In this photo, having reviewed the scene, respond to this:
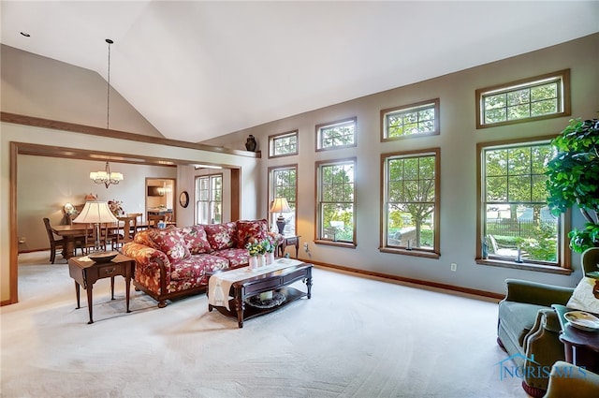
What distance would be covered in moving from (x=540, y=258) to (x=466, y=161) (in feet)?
5.34

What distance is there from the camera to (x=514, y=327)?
221cm

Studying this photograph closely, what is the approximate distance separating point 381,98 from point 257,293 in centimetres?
399

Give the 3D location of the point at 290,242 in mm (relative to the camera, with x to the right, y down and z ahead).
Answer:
(-186, 899, 5668)

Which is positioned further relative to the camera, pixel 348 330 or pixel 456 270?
pixel 456 270

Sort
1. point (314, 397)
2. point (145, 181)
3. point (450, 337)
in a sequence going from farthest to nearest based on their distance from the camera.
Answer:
point (145, 181)
point (450, 337)
point (314, 397)

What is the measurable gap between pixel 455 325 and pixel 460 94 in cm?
331

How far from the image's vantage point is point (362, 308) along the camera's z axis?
3531mm

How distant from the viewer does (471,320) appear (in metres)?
3.17

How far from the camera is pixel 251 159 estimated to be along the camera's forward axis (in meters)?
6.93

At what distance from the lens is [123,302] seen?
12.3 feet

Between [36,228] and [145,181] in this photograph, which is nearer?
[36,228]

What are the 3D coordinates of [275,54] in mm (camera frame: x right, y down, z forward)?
(-432, -2606, 4906)

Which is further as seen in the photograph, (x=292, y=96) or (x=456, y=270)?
(x=292, y=96)

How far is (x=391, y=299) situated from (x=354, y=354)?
1618mm

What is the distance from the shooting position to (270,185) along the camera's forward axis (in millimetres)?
6883

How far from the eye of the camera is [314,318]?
3.21m

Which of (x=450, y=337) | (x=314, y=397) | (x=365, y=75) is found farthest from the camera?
(x=365, y=75)

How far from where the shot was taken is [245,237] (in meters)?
5.06

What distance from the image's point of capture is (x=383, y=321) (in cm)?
315

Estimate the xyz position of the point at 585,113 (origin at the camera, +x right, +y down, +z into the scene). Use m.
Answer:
(3.51, -1.05, 3.33)

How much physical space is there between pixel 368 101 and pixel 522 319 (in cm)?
412

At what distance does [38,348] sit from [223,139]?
6.37 meters
